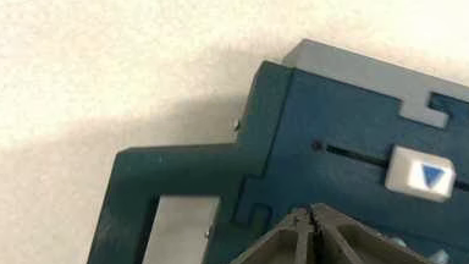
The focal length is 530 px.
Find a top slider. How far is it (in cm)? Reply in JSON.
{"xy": [419, 176], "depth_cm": 17.3}
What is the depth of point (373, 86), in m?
0.17
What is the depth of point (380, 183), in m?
0.17
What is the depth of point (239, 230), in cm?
17.0
